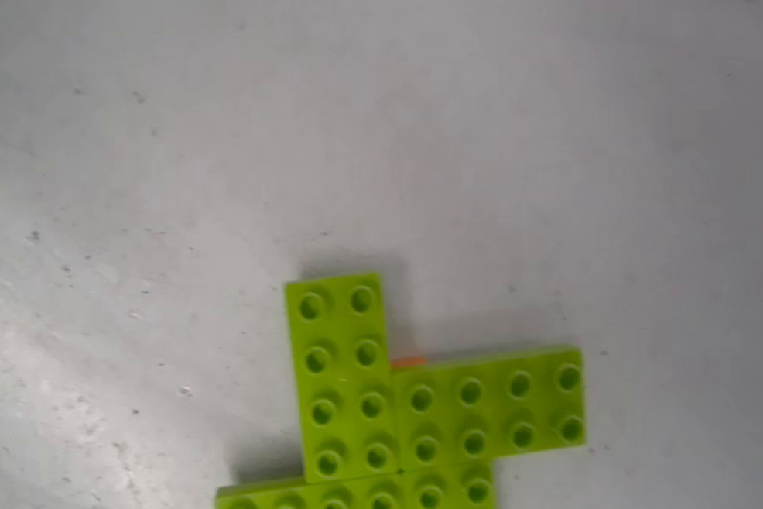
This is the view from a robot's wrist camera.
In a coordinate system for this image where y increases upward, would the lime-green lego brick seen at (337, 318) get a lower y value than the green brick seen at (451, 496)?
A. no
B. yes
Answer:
A
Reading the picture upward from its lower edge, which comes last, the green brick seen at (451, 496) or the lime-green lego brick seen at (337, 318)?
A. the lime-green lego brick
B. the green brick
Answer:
A
